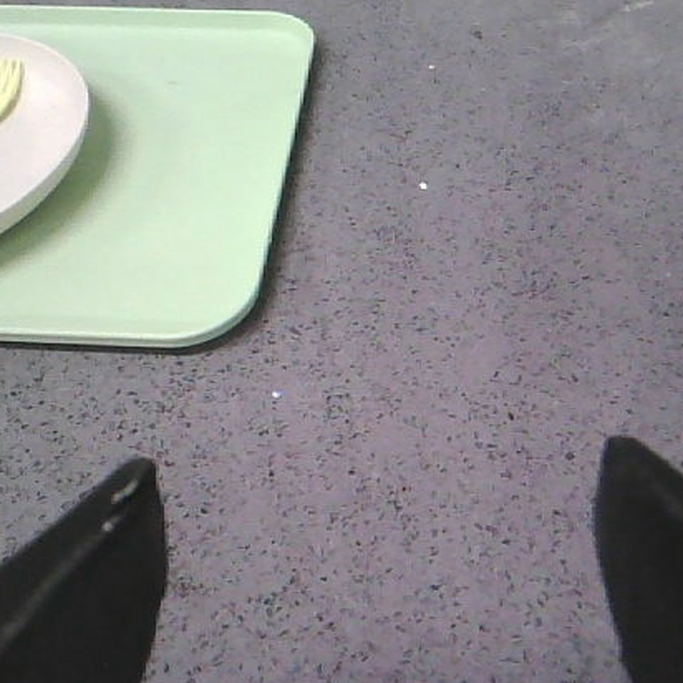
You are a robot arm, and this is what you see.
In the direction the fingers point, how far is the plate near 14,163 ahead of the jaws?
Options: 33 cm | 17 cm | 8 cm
33 cm
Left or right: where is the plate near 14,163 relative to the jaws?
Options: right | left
left
